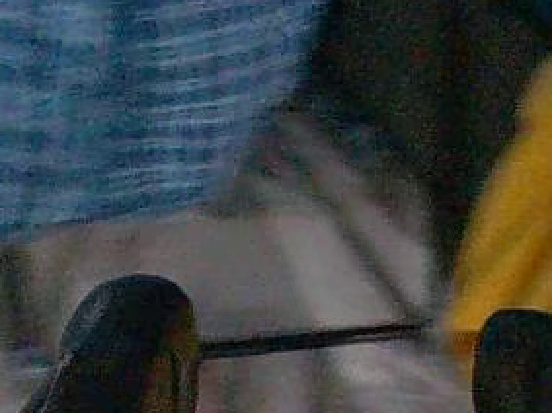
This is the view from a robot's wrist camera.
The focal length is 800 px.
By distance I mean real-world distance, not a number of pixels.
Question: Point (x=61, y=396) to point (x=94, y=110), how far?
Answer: 27.4 cm.

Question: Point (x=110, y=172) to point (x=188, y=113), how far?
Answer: 5.2 cm.

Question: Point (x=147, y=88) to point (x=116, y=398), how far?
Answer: 29.8 cm.

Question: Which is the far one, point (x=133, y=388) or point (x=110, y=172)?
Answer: Point (x=110, y=172).

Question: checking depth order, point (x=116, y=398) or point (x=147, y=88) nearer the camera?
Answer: Point (x=116, y=398).

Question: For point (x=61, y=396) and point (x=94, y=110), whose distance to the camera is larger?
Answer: Point (x=94, y=110).

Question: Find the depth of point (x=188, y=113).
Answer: 38.7 cm.

